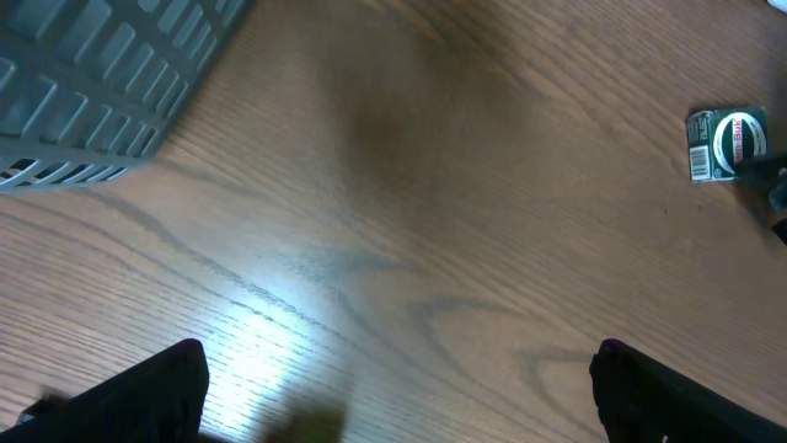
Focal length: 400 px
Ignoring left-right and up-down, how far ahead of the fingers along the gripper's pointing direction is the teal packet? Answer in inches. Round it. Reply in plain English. The teal packet: 11 inches.
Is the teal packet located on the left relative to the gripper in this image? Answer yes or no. no
